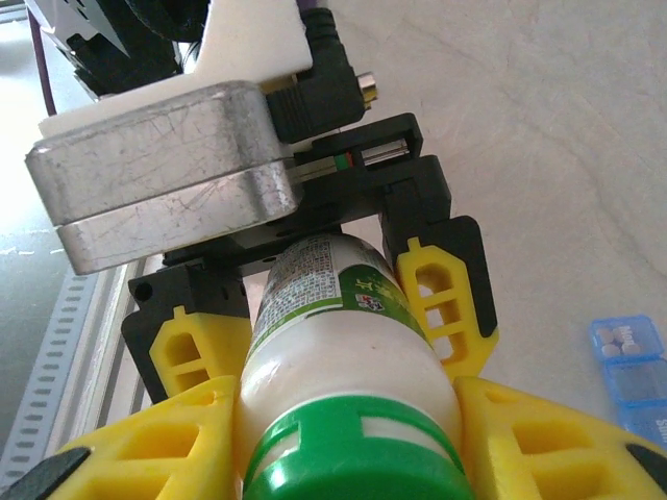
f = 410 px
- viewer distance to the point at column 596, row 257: 327 millimetres
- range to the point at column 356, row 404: 65 millimetres
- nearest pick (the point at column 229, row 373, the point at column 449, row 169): The point at column 229, row 373
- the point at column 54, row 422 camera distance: 351 millimetres
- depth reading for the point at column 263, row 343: 88 millimetres
